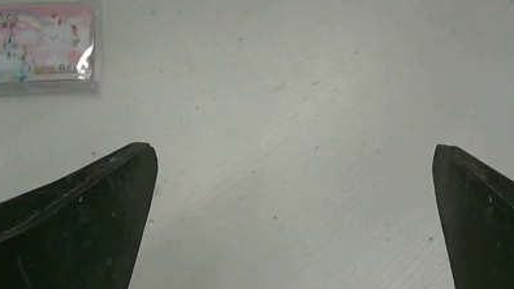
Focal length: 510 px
After mirroring the image left-to-right, is the pink packet at (1, 44) on the right or left side?
Answer:
right
If the pink packet at (1, 44) were pushed a little toward the right edge of the frame, would it get farther from the centre?
Answer:
no
